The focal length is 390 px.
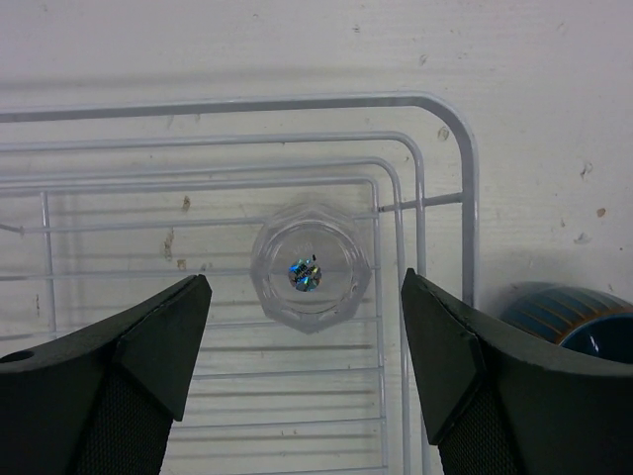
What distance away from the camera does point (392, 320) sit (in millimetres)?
240

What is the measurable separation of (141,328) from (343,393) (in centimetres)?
17.3

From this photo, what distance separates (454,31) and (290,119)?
11.3 cm

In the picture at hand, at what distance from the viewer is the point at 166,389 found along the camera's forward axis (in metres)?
0.113

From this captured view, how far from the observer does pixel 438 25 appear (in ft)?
0.760

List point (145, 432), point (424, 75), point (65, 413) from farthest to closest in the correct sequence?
1. point (424, 75)
2. point (145, 432)
3. point (65, 413)

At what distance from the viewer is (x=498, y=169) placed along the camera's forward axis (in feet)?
0.770

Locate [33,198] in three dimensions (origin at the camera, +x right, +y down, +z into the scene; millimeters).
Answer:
(-183, -27, 241)

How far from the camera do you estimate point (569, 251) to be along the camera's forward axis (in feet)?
0.775

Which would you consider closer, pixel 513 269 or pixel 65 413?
pixel 65 413

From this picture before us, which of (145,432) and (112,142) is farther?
(112,142)

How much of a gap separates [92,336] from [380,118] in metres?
0.196

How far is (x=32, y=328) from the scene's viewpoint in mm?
244

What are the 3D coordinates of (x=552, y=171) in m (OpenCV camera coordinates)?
(0.141, -0.042, 0.234)

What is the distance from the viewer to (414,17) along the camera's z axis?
232 millimetres

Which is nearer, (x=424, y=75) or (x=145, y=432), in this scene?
(x=145, y=432)

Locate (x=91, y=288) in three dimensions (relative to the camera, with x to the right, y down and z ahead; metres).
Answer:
(-0.147, 0.030, 0.243)

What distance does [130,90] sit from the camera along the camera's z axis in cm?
23.6

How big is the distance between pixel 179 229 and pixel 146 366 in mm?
152

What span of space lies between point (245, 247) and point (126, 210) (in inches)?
3.11

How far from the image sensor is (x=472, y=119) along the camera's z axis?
0.234 meters

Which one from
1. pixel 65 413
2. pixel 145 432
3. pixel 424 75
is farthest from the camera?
pixel 424 75

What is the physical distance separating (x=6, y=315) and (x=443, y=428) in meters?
0.276
